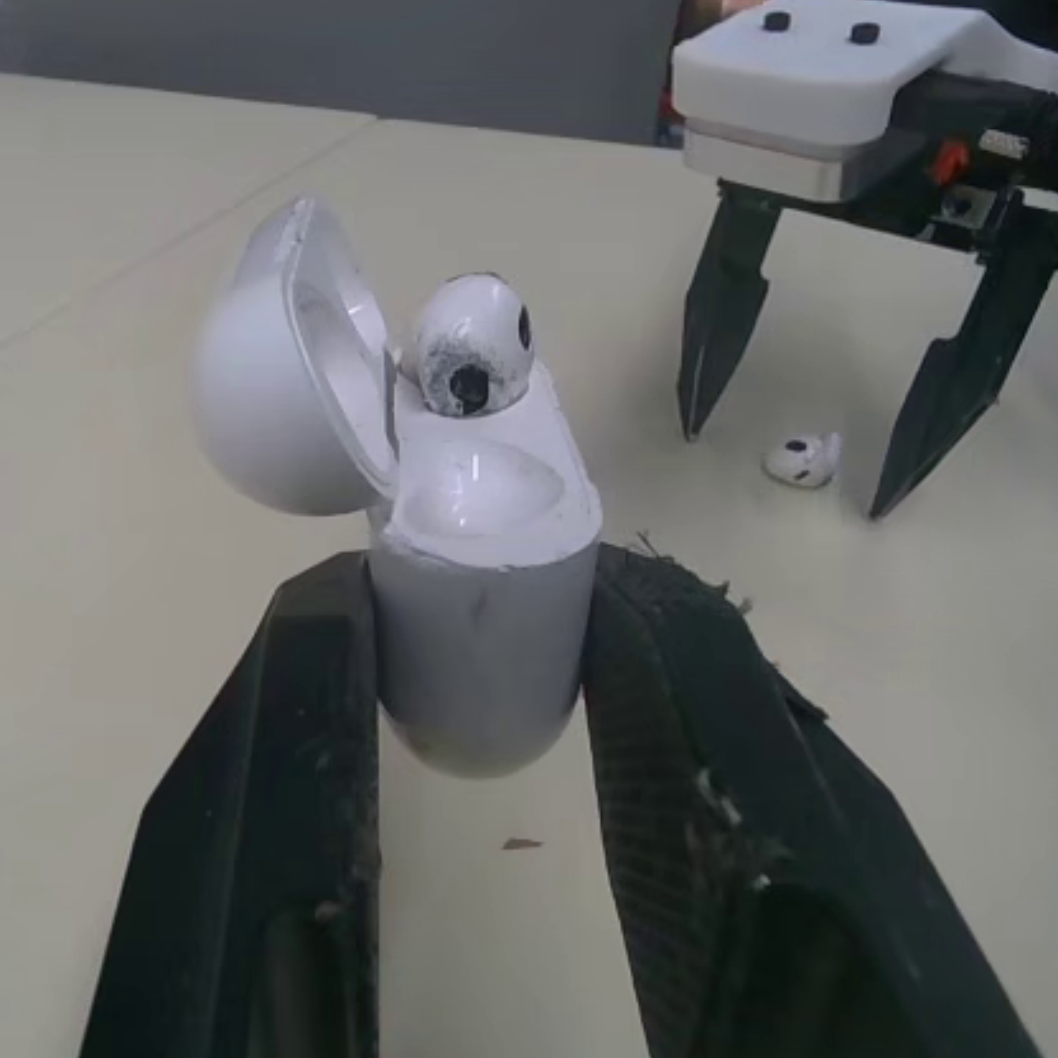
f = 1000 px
Prompt: Does the earbud at <474, 352> sit sideways between the lid and the image's right edge?
[A] yes
[B] no
Response: A

Prompt: If a robot misplaced the lid onto the earbud at <474, 352>'s location, which direction in the image fixes it, right or left?
[A] left
[B] right
Response: A

